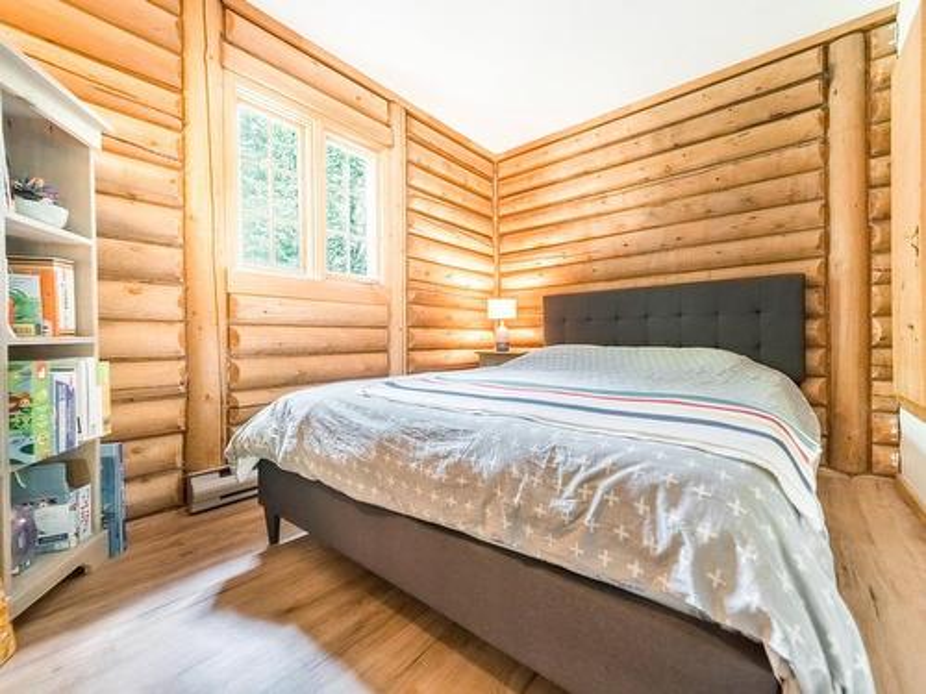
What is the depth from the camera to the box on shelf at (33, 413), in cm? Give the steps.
Edges: (30, 361), (30, 464)
Real span parallel to the image plane ≈ 33.8 cm
Span in the image = 464 - 361 = 103 px
Focal length ≈ 410 px
Depth = focal length * real span / span in the image = 410 * 33.8 / 103 = 134.5 cm
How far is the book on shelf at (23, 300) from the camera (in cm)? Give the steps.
Edges: (25, 273), (26, 336)
Real span parallel to the image plane ≈ 21.8 cm
Span in the image = sqrt((26 - 25)^2 + (336 - 273)^2) = 63 px
Depth = focal length * real span / span in the image = 410 * 21.8 / 63 = 141.9 cm
